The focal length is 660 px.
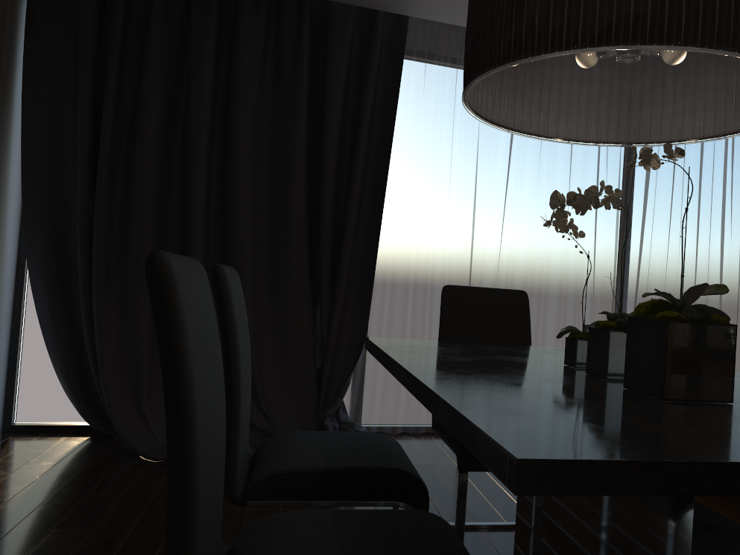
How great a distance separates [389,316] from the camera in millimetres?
4233

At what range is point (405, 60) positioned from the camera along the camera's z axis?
425cm

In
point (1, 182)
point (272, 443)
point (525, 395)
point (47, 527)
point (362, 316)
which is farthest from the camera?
point (362, 316)

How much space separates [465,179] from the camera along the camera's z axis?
4.31m

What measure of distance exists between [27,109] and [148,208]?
80cm

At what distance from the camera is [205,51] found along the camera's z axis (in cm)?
370

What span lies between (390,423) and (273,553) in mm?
3117

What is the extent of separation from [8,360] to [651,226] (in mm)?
4157

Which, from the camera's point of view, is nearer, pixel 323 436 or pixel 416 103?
pixel 323 436

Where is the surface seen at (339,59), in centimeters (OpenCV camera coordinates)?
(-18, -129, 389)

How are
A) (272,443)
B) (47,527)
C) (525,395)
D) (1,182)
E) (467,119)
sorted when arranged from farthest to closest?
(467,119), (1,182), (47,527), (272,443), (525,395)

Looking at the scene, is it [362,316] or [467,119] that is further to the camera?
[467,119]

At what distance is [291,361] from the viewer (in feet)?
12.9

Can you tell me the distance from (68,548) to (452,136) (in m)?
3.07

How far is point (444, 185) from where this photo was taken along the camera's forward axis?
4239mm

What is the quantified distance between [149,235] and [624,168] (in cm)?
318

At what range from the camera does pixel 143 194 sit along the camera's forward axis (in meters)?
3.63

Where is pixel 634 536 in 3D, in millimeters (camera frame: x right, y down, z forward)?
(534, 526, 1284)

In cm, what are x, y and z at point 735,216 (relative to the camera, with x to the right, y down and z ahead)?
(279, -47, 475)

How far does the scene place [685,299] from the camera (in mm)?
1236

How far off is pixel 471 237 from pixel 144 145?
79.7 inches

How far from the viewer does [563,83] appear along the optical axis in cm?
143

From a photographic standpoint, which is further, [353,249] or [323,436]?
[353,249]
